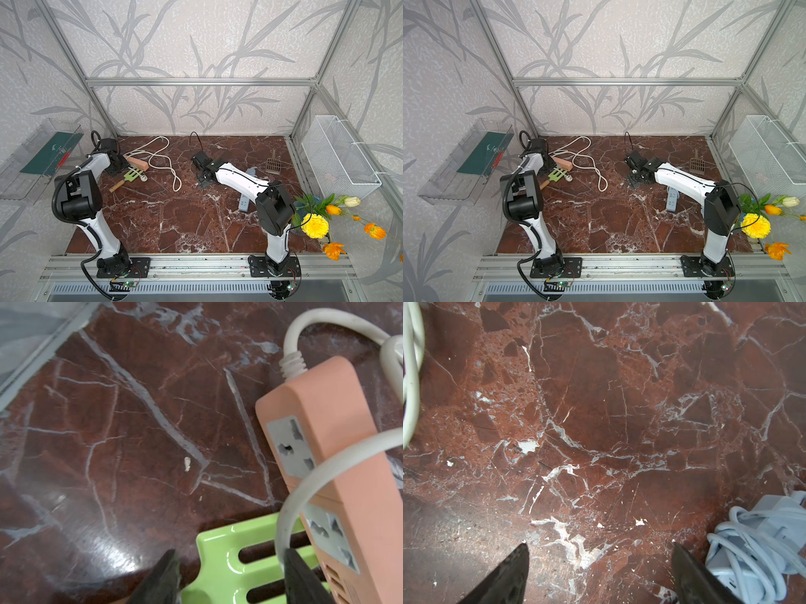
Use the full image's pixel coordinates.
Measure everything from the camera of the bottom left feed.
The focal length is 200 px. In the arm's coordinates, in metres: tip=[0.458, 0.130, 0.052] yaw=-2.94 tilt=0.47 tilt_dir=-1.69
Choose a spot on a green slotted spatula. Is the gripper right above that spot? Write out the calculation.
Green slotted spatula: at (213, 565)
Spot straight below the gripper: (222, 529)
Error right in the picture ≈ -0.007 m
Error up in the picture ≈ -0.022 m
Picture right, in the arm's axes = (cos(yaw), sin(yaw)) = (cos(-2.94), sin(-2.94)) = (-0.980, -0.200)
Picture up, in the arm's axes = (-sin(yaw), cos(yaw)) = (0.200, -0.980)
Move = error right * picture right + error up * picture up = -0.007 * (-0.980, -0.200) + (-0.022) * (0.200, -0.980) = (0.002, 0.023) m
New position = tip + move = (0.458, 0.130) + (0.002, 0.023) = (0.460, 0.153) m
Distance to move = sqrt(0.002^2 + 0.023^2) = 0.023 m
Lined up (within 0.02 m)? 0.023 >= 0.02, so no
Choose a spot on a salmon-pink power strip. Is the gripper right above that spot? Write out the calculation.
Salmon-pink power strip: at (378, 508)
Spot straight below the gripper: (222, 529)
Error right in the picture ≈ 0.068 m
Error up in the picture ≈ 0.024 m
Picture right, in the arm's axes = (cos(yaw), sin(yaw)) = (cos(-2.94), sin(-2.94)) = (-0.980, -0.200)
Picture up, in the arm's axes = (-sin(yaw), cos(yaw)) = (0.200, -0.980)
Move = error right * picture right + error up * picture up = 0.068 * (-0.980, -0.200) + 0.024 * (0.200, -0.980) = (-0.062, -0.037) m
New position = tip + move = (0.458, 0.130) + (-0.062, -0.037) = (0.396, 0.093) m
Distance to move = sqrt((-0.062)^2 + (-0.037)^2) = 0.072 m
Lined up (within 0.02 m)? 0.072 >= 0.02, so no
